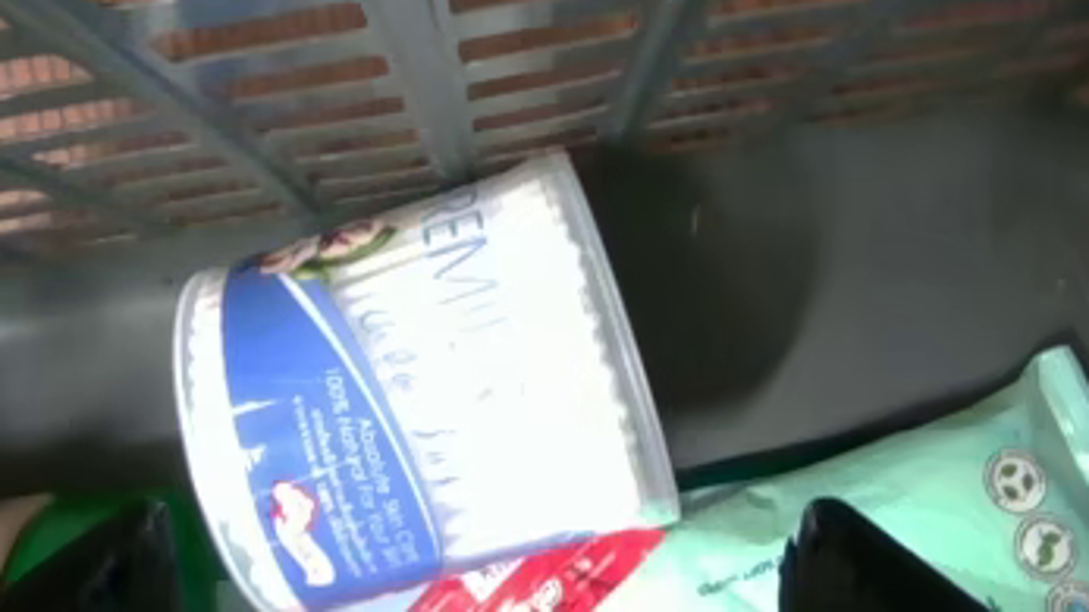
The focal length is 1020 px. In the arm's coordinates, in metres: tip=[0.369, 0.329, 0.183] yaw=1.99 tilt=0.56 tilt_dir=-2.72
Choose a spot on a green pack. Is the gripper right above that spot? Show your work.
Green pack: pixel (996, 488)
Spot straight below the gripper: (469, 434)
Error right in the picture ≈ 0.120 m
Error up in the picture ≈ -0.017 m
Picture right, in the arm's axes = (cos(yaw), sin(yaw)) = (cos(1.99), sin(1.99)) = (-0.407, 0.913)
Picture up, in the arm's axes = (-sin(yaw), cos(yaw)) = (-0.913, -0.407)
Move = error right · picture right + error up · picture up = 0.120 · (-0.407, 0.913) + (-0.017) · (-0.913, -0.407) = (-0.033, 0.116) m
Goal = tip + move = (0.369, 0.329) + (-0.033, 0.116) = (0.336, 0.445) m
Length of the move = √((-0.033)² + 0.116²) = 0.121 m
Lined up (within 0.02 m)? 0.121 ≥ 0.02, so no
